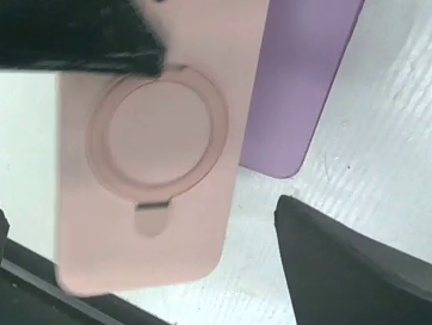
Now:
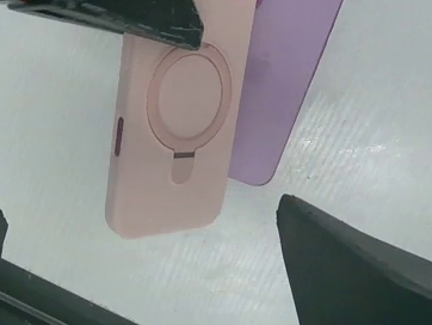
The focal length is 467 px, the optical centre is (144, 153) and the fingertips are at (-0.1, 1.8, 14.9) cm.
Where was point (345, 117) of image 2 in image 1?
[397, 90]
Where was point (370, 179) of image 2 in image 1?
out of view
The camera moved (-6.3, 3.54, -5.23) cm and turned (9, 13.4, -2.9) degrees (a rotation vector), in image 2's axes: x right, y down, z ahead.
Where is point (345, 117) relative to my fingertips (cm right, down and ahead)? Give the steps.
Same point in image 1: (397, 90)
Lens distortion: small
Corrected for the turn = (397, 90) rotated by (-9, -13.4, 2.9) degrees = (269, 175)
Shift in x = 269 - 345 = -76 px
Pixels from centre = 269 - 144 = 125 px
Depth = (focal length × move right - pixels from centre × move ahead) / shift = (467 × (-6.3) - 125 × (-5.23)) / (-76) = (-2942.1 - (-653.75)) / (-76) = -2288.35 / (-76) = 30.1 cm
Right of the camera = (x - centre x) × depth / focal length = (345 - 144) × 30.1 / 467 = 13.0 cm
Down from the camera = (y - centre y) × depth / focal length = (117 - 153) × 30.1 / 467 = -2.3 cm
Offset = (right, down, depth) - fingertips = (13.0, -2.3, 30.1) - (-0.1, 1.8, 14.9) = (13.1, -4.1, 15.2) cm
Would closing now pinch that exact spot? no
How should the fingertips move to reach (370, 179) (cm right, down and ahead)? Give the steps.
Same point in image 1: out of view, so can't triangulate
Depth ≈ 30.5 cm
Right of the camera = (x - centre x) × depth / focal length = (370 - 144) × 30.5 / 467 = 14.8 cm
Down from the camera = (y - centre y) × depth / focal length = (179 - 153) × 30.5 / 467 = 1.7 cm
Offset = (right, down, depth) - fingertips = (14.8, 1.7, 30.5) - (-0.1, 1.8, 14.9) = (14.9, -0.1, 15.6) cm
Would closing now pinch that exact spot? no
